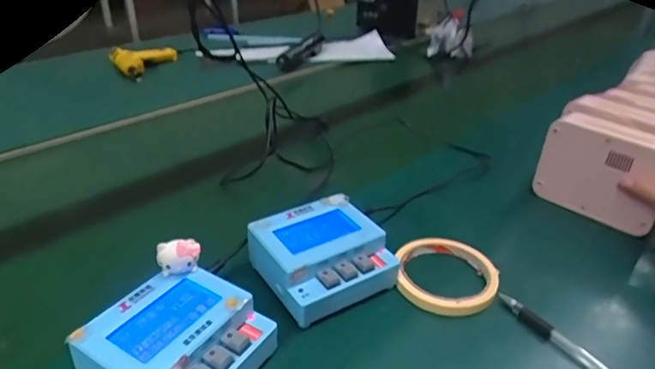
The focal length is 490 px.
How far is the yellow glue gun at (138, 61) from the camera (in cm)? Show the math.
Edge pixels: (109, 58), (177, 58)
Actual span ≈ 14.1 cm
Span in pixels = 177 - 109 = 68 px
Distance = focal length × actual span / span in pixels = 490 × 14.1 / 68 = 101.6 cm
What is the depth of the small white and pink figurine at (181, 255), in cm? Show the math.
Edge pixels: (156, 256), (199, 256)
Actual span ≈ 3.3 cm
Span in pixels = 199 - 156 = 43 px
Distance = focal length × actual span / span in pixels = 490 × 3.3 / 43 = 37.6 cm
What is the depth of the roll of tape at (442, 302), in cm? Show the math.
Edge pixels: (397, 277), (499, 277)
Actual span ≈ 9.4 cm
Span in pixels = 499 - 397 = 102 px
Distance = focal length × actual span / span in pixels = 490 × 9.4 / 102 = 45.2 cm
